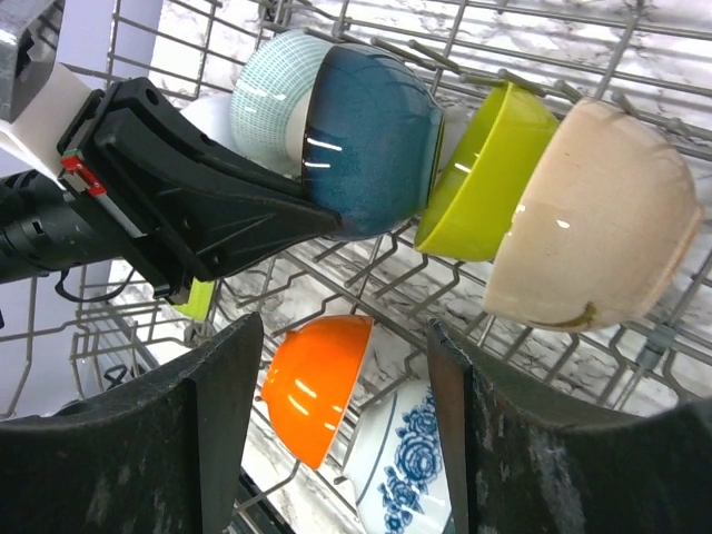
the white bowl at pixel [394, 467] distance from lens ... 24.0 cm
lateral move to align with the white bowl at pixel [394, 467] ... right by 2.5 cm
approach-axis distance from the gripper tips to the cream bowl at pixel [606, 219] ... 4.2 cm
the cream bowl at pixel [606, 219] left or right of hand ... right
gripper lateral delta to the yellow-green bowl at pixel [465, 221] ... right by 5.8 cm
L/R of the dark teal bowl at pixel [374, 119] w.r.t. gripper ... right
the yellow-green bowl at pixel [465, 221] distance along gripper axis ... 7.5 cm
